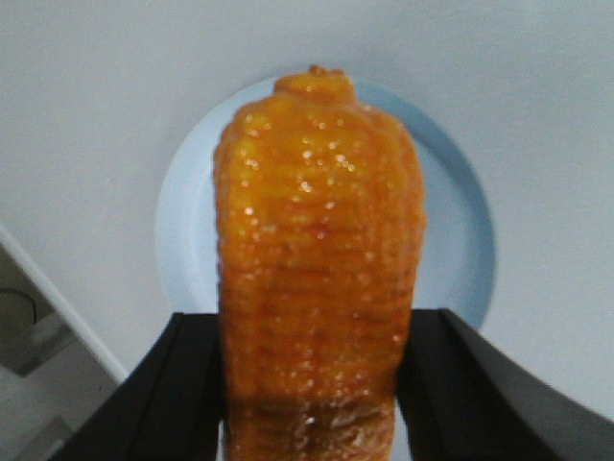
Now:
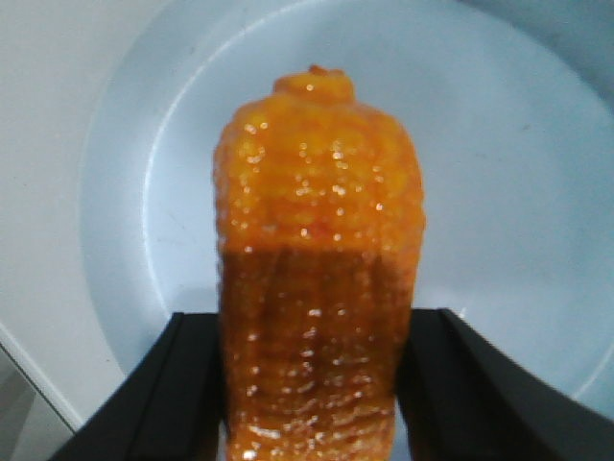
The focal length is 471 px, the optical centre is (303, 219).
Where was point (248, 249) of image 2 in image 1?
moved
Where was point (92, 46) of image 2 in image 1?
[157, 140]
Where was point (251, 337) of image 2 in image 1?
moved
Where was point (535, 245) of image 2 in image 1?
hidden
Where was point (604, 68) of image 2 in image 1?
[420, 131]
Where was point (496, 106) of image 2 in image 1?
hidden
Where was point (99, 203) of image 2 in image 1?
[160, 225]
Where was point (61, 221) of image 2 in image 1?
[131, 245]
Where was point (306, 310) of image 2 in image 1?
moved
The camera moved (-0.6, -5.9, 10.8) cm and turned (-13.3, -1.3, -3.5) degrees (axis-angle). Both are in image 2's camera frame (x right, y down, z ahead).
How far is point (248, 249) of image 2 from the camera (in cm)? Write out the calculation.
Match in image 1: it moved, so can't triangulate
Estimated depth ≈ 8.8 cm
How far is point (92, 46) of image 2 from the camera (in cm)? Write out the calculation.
Match in image 1: (157, 140)
Lens distortion: small
With the camera's turn undone = (157, 140) rotated by (13.3, 1.3, 3.5) degrees = (168, 13)
Disparity in x = 168 − 92 = 76 px
Pixels from centre = 168 − 303 = -135 px
Depth = (focal length × move right − pixels from centre × move ahead) ÷ disparity = (471 × (-0.6) − (-135) × 10.8) ÷ 76 = (-282.6 − (-1458)) ÷ 76 = 1175.4 ÷ 76 = 15.5 cm
